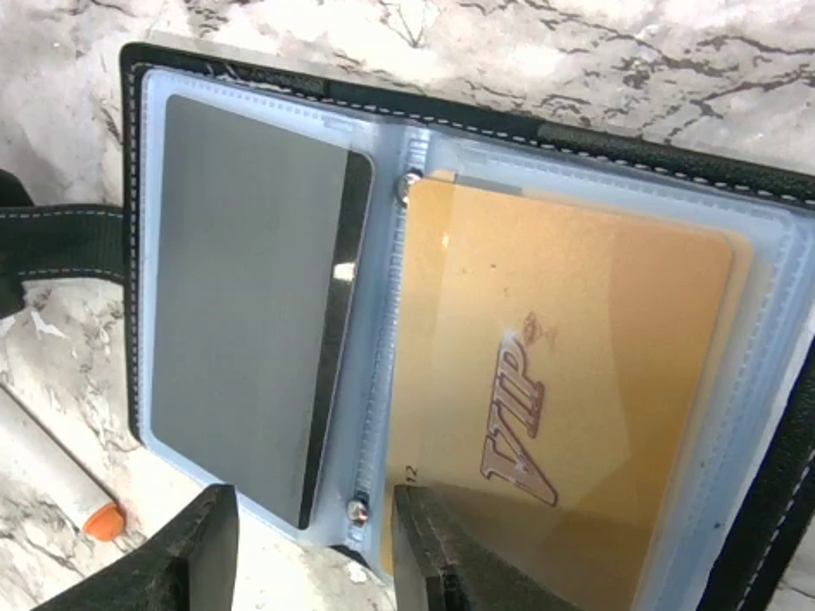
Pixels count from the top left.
> Compute the distance between the fingertips and the dark grey card @ (266, 187).
About 0.062m
